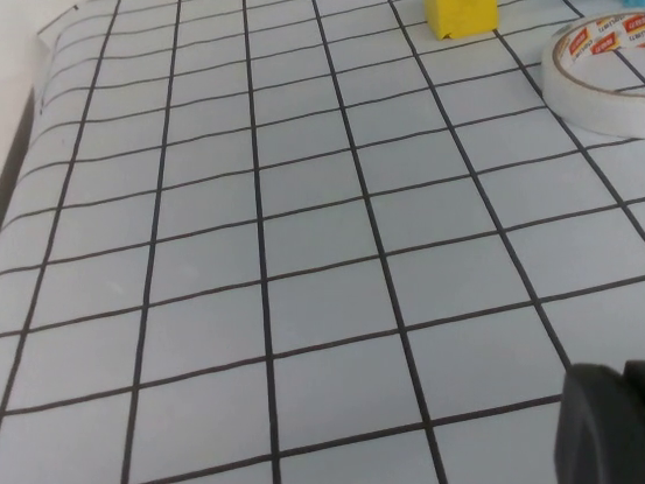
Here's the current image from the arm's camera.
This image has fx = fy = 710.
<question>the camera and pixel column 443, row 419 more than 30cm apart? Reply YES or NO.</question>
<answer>NO.</answer>
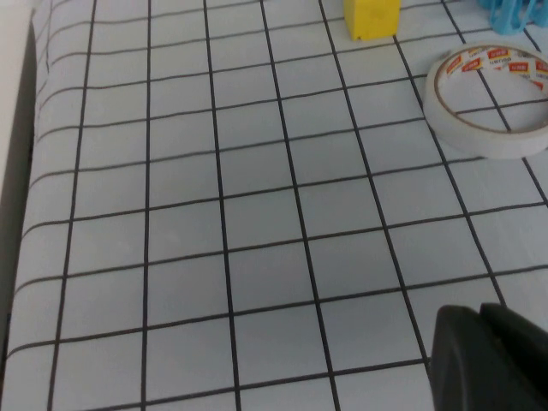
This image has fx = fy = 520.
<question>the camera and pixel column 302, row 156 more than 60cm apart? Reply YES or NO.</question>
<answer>NO.</answer>
